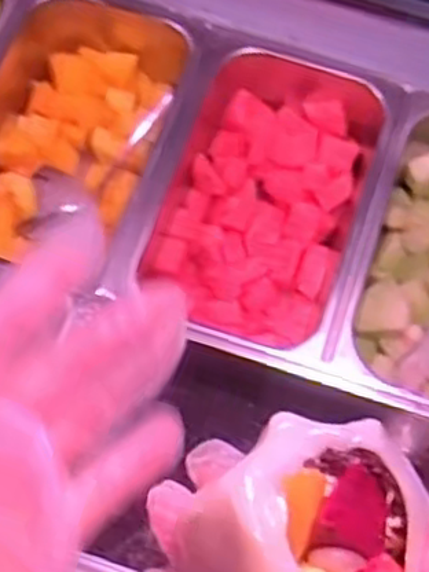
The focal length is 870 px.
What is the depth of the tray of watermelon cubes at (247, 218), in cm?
68.7
